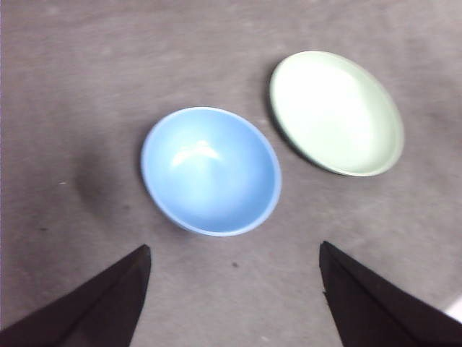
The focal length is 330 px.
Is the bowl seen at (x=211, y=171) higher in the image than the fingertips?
Yes.

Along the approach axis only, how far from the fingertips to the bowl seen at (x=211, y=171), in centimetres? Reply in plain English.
Depth-wise, along the approach, the bowl seen at (x=211, y=171) lies in front of the fingers by 24.3 cm.

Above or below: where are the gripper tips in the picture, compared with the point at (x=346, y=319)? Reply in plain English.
In the picture, the gripper tips are above the point at (x=346, y=319).

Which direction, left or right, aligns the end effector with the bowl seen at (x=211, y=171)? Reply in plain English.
From the hand's current position, the bowl seen at (x=211, y=171) is to the left.

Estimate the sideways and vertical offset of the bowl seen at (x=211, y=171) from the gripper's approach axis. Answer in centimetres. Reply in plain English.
To center the bowl seen at (x=211, y=171) on the tool axis, the gripper moves 3.0 cm left and 5.6 cm down.

